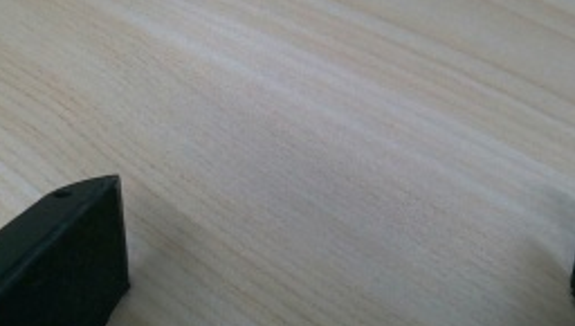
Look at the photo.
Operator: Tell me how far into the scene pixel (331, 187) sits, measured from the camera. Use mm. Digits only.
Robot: 109
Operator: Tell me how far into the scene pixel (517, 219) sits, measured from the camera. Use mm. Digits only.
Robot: 104
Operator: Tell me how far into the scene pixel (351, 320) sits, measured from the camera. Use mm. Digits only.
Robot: 96
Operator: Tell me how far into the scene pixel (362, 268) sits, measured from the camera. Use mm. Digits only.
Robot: 101
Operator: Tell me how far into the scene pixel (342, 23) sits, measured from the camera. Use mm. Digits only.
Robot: 131
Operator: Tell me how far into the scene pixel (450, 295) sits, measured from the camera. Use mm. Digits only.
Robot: 98
